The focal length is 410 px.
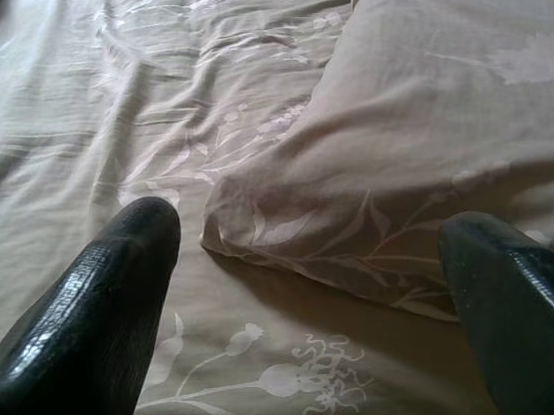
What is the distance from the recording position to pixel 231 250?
31.7cm

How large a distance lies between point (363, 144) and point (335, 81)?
8.4 cm

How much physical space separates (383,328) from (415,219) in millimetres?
84

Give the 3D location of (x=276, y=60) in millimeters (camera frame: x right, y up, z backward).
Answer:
(-2, 189, -515)

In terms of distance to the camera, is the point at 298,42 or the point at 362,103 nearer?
the point at 362,103

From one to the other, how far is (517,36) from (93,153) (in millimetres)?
409

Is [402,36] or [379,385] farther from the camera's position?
[402,36]

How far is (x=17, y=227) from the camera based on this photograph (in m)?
0.372

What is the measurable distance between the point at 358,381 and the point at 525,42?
274mm

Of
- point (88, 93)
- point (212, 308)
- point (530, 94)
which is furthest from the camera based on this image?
point (88, 93)

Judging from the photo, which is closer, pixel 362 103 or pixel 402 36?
pixel 362 103

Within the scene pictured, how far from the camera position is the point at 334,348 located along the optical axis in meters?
0.274

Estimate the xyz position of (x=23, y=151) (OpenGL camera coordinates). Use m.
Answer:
(-0.278, 0.062, -0.439)

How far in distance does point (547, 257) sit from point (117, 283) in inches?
2.88

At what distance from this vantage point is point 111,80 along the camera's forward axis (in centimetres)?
51.4

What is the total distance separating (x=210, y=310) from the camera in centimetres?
30.0

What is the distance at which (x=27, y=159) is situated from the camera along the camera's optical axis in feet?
1.413

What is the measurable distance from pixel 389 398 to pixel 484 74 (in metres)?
0.231

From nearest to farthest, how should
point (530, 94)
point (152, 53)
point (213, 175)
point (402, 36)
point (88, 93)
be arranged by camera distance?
1. point (530, 94)
2. point (402, 36)
3. point (213, 175)
4. point (88, 93)
5. point (152, 53)

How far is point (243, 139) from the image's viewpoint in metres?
0.428

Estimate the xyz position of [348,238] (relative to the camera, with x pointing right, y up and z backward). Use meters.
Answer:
(0.047, -0.021, -0.265)

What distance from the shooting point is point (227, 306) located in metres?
0.302

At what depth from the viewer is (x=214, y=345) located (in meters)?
0.283
